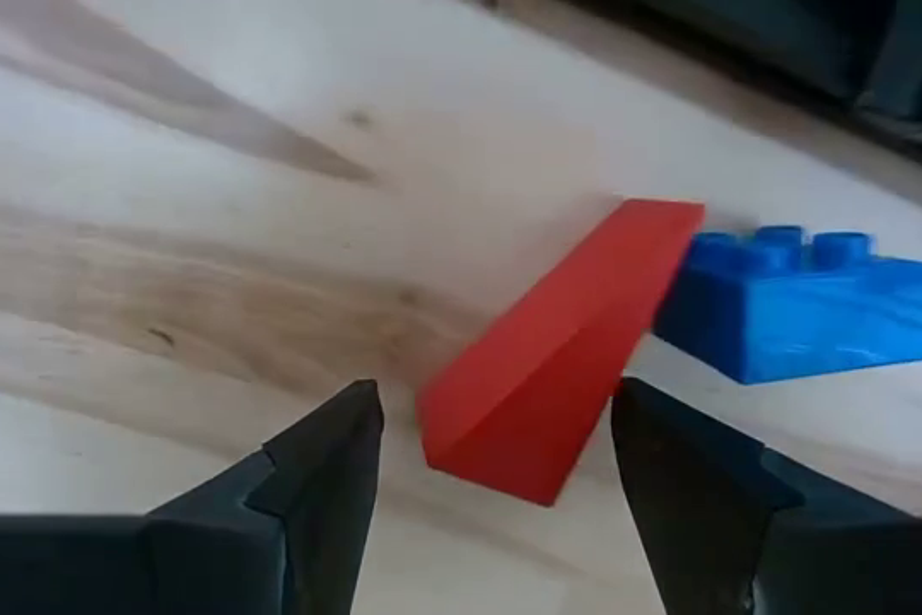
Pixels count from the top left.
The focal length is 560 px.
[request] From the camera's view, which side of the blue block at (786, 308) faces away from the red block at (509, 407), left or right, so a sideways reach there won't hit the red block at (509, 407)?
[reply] right
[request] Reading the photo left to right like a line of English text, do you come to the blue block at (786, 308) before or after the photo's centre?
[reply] after
